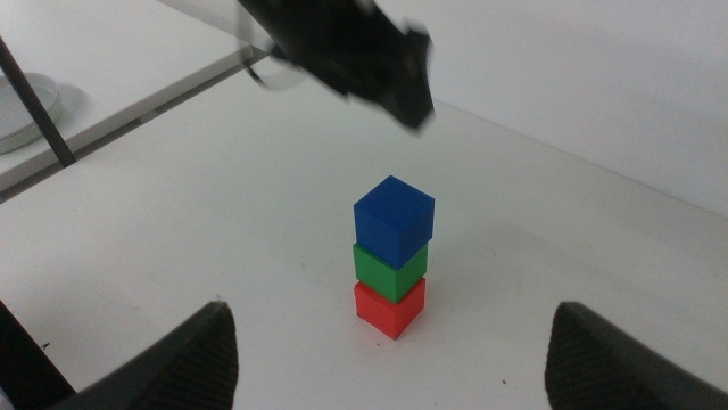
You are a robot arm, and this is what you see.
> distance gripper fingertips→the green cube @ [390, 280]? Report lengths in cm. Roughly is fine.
My estimate: 34 cm.
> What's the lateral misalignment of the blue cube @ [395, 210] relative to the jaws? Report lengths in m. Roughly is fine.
Around 0.02 m to the right.
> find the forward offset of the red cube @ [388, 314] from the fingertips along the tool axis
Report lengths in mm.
The red cube @ [388, 314]: 320 mm.
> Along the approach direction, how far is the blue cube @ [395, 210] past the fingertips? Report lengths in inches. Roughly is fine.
I'd say 11 in.
